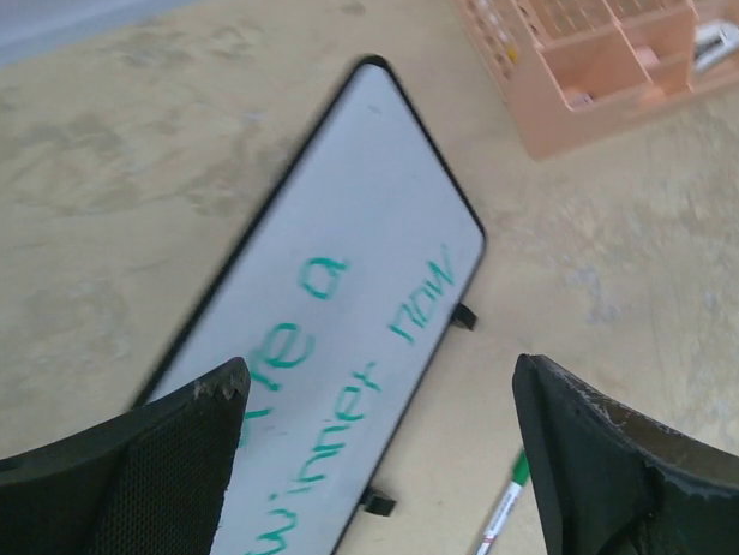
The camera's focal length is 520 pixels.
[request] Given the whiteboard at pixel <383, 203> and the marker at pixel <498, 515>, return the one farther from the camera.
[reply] marker
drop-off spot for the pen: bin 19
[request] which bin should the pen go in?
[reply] bin 19
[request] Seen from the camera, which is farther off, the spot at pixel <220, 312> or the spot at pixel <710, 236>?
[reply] spot at pixel <710, 236>
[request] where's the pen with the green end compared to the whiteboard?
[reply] it's lying on the surface to the right of the whiteboard's lower part.
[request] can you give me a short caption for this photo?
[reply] whiteboard with green handwriting between gripper fingers
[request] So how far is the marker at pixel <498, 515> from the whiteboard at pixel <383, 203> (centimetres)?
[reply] 26.6
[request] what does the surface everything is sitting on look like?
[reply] it's beige with blotchy, stone-like mottling.
